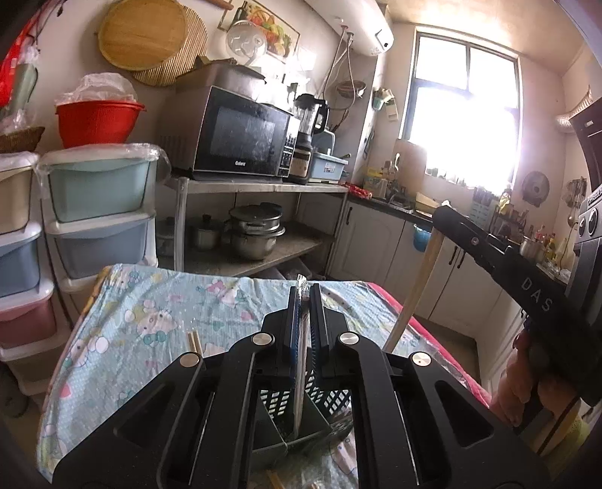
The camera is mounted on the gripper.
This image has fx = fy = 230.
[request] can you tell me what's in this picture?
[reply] a cluttered kitchen with a cloth-covered table in front, black gripper parts holding a thin stick over a dark basket, stacked plastic drawers on the left, a microwave on a metal shelf and a bright window at the back.
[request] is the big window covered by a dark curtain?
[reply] no, it's uncovered
[request] What's the range from the camera to the glossy black microwave at <241, 139> in millimeters? Answer in JSON.
[reply] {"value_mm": 687}
